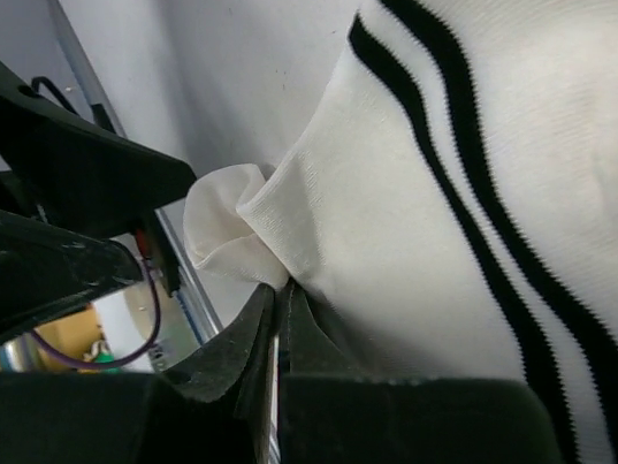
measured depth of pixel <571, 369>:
7 centimeters
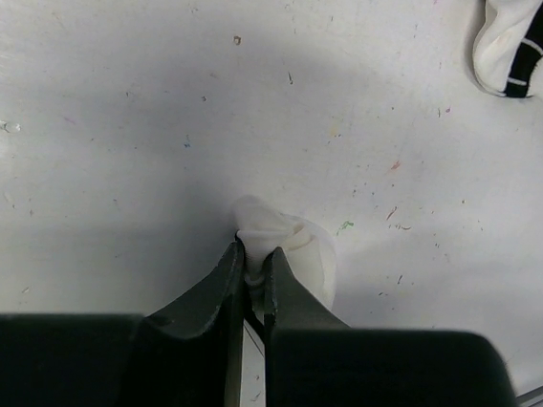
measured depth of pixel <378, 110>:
17 centimeters
